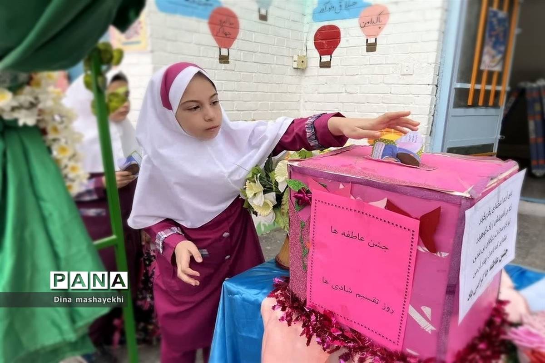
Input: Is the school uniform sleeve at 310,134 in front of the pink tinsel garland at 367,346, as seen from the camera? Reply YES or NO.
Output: NO.
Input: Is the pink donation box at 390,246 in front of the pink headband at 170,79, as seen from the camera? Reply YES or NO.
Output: YES.
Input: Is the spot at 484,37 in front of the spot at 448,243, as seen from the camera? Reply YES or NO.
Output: NO.
